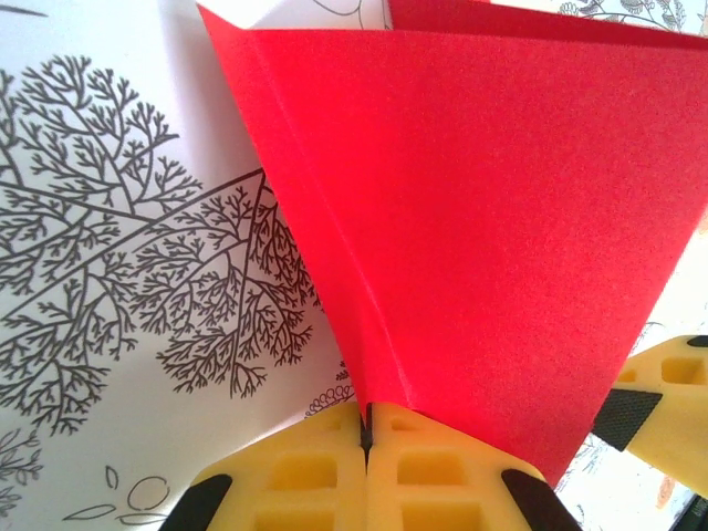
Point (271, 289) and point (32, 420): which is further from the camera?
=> point (271, 289)
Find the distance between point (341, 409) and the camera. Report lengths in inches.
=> approx. 3.4 in
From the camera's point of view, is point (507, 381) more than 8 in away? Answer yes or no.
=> no
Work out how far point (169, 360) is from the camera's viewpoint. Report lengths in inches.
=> approx. 3.2 in
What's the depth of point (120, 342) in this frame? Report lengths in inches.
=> approx. 3.0 in
